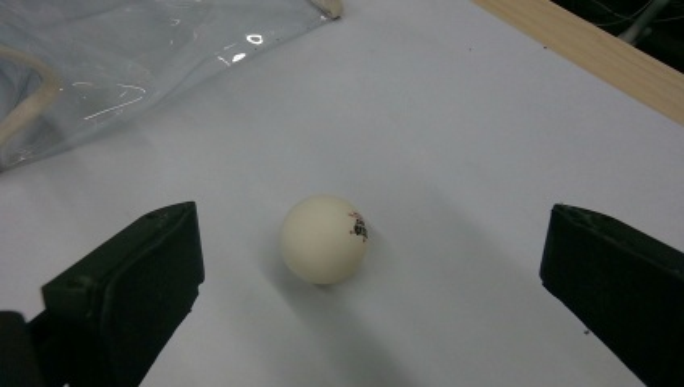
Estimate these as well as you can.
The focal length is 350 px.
I'd like the distance from the camera to point x=434, y=87. Use cm. Answer: 23.6
I'd like the distance from the camera to point x=108, y=249. Use cm. Answer: 6.5
I'd like the distance from the camera to point x=534, y=205. Use cm. Answer: 19.5
I'd like the distance from the camera to point x=166, y=197. Use cm. Answer: 18.7
I'd like the distance from the camera to point x=554, y=191. Use cm. Answer: 20.0
I'd like the distance from the camera to point x=158, y=155. Use cm. Answer: 19.9
